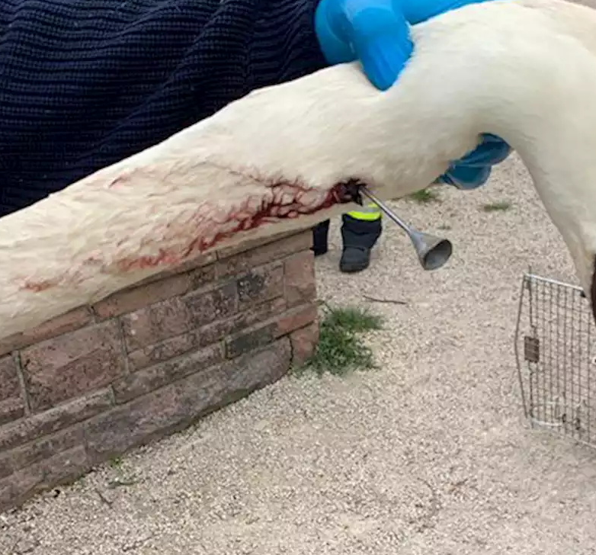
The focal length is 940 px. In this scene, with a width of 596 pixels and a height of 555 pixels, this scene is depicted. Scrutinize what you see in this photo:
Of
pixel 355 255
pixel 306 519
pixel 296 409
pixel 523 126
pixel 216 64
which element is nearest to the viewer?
pixel 523 126

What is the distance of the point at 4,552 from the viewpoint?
305 cm

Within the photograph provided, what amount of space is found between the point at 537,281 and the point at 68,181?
270 cm

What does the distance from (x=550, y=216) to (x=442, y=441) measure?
99.8 inches

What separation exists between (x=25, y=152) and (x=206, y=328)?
7.46ft

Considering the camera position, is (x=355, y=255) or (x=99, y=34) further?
(x=355, y=255)

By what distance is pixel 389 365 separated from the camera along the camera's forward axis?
12.8 ft

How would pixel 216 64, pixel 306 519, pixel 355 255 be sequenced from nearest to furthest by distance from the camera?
1. pixel 216 64
2. pixel 306 519
3. pixel 355 255

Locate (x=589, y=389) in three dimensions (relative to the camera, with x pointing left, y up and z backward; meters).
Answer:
(-1.12, -0.43, -3.59)

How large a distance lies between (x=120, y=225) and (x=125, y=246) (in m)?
0.02

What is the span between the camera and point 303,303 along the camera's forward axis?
3796 mm

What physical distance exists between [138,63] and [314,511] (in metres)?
2.22

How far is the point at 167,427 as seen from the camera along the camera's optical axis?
3516 mm

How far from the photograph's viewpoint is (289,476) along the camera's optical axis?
331 cm

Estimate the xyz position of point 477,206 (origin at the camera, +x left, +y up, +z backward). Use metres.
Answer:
(-1.07, 0.43, -5.55)

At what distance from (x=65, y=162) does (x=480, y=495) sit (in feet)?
7.48

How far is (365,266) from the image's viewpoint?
185 inches

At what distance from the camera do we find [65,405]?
126 inches

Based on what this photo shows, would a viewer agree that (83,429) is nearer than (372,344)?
Yes

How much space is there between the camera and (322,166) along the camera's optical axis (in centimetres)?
102

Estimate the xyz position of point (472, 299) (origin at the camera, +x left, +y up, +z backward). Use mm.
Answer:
(-826, -102, -4413)

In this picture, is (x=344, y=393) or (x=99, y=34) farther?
(x=344, y=393)

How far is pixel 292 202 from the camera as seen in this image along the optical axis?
1046 mm
